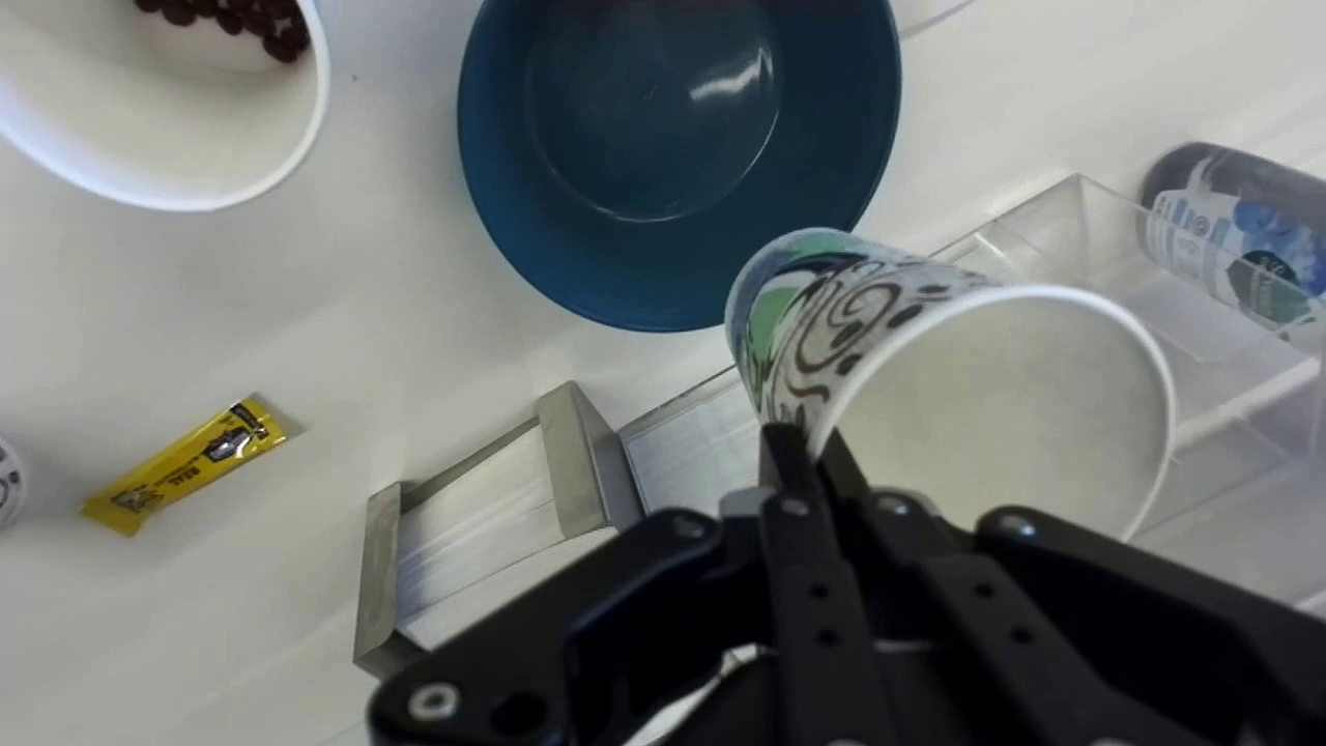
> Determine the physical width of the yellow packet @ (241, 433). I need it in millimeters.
Best guess: 26 millimeters.
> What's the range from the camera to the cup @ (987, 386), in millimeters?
202 millimeters or so.
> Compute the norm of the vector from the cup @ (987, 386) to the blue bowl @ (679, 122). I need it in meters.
approx 0.216 meters
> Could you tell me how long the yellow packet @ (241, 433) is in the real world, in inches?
Around 4.3 inches, longest side.
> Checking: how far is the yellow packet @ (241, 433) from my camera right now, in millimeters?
391 millimeters from the camera.
